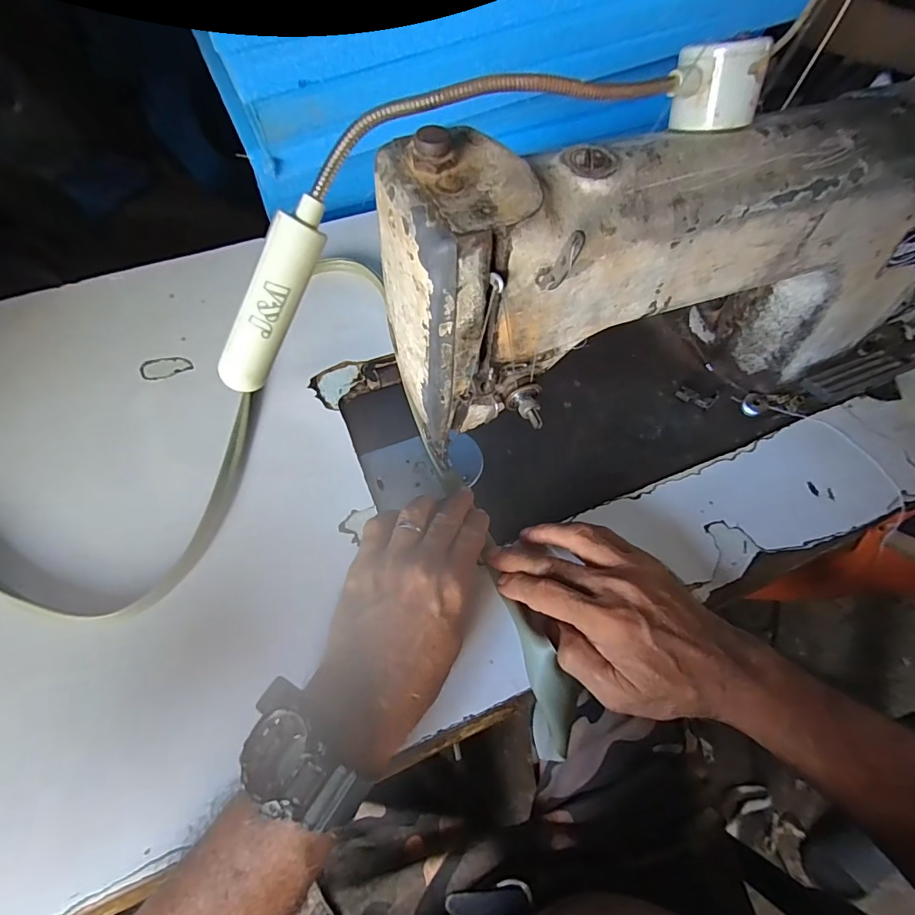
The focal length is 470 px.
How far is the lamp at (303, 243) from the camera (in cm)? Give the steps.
Endpoints: (225, 340), (774, 45)
Physical size ~ 28.1 cm
Size in pixels = sqrt((774 - 225)**2 + (340 - 45)**2) = 623 px
Distance from the camera = focal length * physical size / size in pixels = 470 * 28.1 / 623 = 21.2 cm
